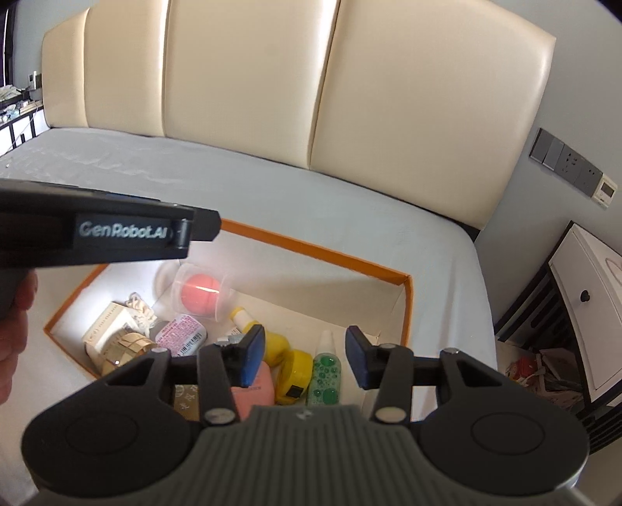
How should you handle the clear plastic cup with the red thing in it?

I should grip it gently by its sides, so the thin plastic isn't crushed, and keep it steady so that the red thing doesn't fall out.

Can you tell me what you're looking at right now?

I see my black gripper in front of an open box of assorted small items on a bed with a padded cream headboard, with a white bedside cabinet to the right.

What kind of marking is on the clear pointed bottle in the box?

It has green round spots on it.

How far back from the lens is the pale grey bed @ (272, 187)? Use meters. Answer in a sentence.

Seen from the camera, the pale grey bed @ (272, 187) lies at a depth of 0.623 metres.

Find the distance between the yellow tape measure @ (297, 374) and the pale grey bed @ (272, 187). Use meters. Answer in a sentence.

Between the yellow tape measure @ (297, 374) and the pale grey bed @ (272, 187), the distance is 0.451 metres.

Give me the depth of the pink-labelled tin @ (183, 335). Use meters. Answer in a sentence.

The range from the camera to the pink-labelled tin @ (183, 335) is 0.279 metres.

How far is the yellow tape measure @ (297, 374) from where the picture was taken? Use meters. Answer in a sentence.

The camera's distance to the yellow tape measure @ (297, 374) comes out to 0.268 metres.

